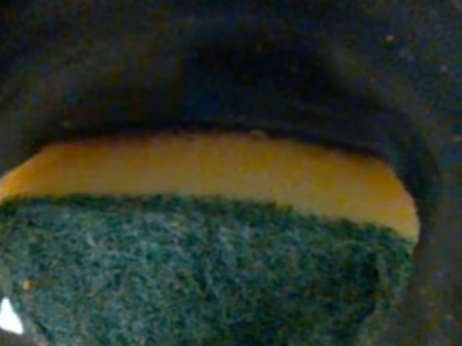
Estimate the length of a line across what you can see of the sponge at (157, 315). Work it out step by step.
Physical size ≈ 4.9 cm
Edges: (22, 315), (383, 315)
Size in pixels = 383 − 22 = 361 px
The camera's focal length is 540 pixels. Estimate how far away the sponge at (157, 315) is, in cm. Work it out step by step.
Depth = focal length × physical size ÷ size in pixels = 540 × 4.9 ÷ 361 = 7.3 cm
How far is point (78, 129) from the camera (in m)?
0.090
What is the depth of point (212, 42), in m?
0.086
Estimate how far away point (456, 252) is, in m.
0.092
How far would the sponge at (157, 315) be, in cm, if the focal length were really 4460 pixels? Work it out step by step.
Depth = focal length × physical size ÷ size in pixels = 4460 × 4.9 ÷ 361 = 60.5 cm
